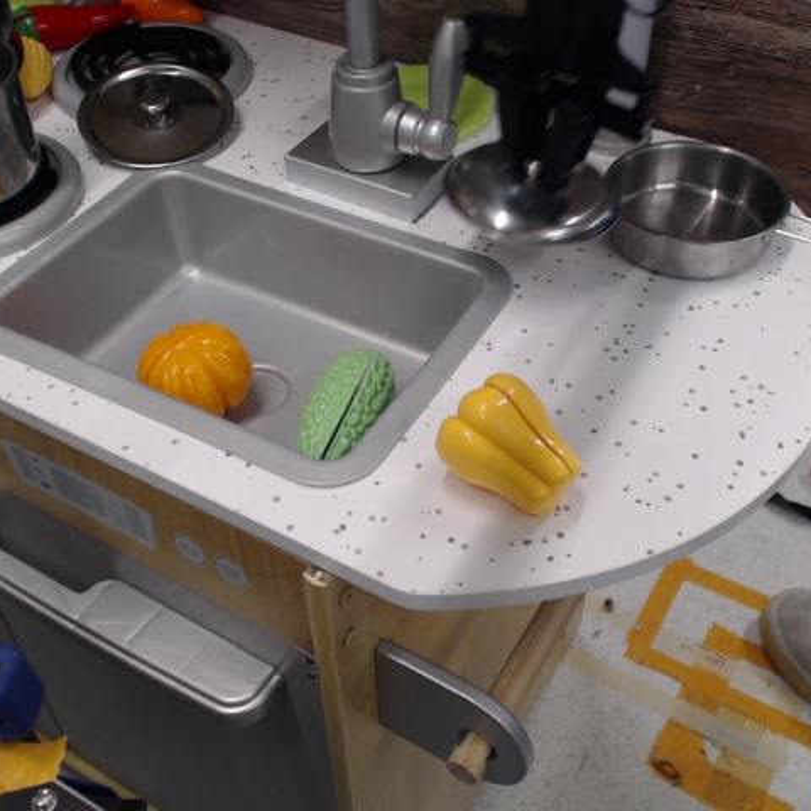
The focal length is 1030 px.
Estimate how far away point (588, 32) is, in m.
0.467
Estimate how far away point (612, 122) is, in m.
0.483
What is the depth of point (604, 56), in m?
0.479
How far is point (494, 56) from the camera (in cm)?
51.0
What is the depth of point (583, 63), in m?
0.475
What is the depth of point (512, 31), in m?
0.492
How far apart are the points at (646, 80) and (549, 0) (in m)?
0.057
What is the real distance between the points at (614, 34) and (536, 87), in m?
0.043
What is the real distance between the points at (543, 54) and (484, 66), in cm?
4.4
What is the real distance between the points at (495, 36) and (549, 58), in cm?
3.2
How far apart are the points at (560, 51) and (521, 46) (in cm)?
2.4
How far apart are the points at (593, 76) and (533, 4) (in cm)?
4.2
